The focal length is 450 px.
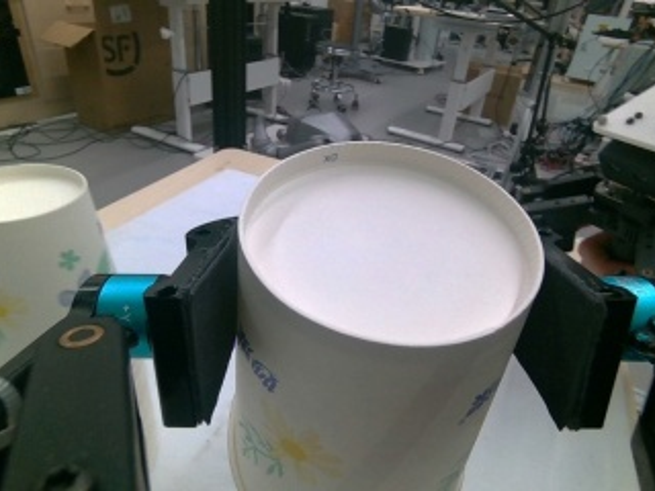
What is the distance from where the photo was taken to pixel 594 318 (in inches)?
2.95

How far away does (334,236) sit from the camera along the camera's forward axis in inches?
3.57

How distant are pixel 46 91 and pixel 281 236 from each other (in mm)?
2905

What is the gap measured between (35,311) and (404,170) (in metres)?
0.155

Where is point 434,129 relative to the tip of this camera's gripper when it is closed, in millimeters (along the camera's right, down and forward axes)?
(716, -789, 2884)

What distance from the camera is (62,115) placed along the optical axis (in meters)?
2.531

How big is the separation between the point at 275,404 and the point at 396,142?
8.871 feet

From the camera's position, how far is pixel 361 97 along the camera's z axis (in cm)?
354.7

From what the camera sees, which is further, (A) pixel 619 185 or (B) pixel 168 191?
(B) pixel 168 191

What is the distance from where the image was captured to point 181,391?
0.260 feet

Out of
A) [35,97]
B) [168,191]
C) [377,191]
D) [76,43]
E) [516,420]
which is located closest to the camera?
[377,191]

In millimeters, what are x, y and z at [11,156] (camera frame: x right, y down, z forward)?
(-1458, -411, 2034)

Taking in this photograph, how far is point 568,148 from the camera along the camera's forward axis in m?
2.680

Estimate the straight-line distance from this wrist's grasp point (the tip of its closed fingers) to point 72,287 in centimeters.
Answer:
13.2

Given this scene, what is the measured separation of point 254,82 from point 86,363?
261.5 centimetres

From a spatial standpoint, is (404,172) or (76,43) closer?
(404,172)

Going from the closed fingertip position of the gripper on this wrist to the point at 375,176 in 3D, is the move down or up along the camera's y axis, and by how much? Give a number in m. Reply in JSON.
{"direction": "up", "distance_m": 0.024}

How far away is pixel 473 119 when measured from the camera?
3230 millimetres

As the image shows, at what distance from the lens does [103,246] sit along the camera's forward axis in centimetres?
19.8

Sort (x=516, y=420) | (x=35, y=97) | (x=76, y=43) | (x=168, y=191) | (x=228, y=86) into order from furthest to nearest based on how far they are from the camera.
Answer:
(x=35, y=97), (x=76, y=43), (x=228, y=86), (x=168, y=191), (x=516, y=420)

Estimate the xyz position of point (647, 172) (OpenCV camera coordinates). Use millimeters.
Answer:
(194, -44, 267)

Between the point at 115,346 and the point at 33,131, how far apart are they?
9.055 ft

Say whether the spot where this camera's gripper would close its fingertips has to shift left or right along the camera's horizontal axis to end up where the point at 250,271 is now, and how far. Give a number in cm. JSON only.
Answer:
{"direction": "left", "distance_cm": 2.3}

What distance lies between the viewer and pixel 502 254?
90 mm

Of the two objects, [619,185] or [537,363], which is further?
[619,185]

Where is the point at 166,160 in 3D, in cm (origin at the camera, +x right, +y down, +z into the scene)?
(-78.5, -41.6, 217.1)

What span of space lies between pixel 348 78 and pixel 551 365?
4305 mm
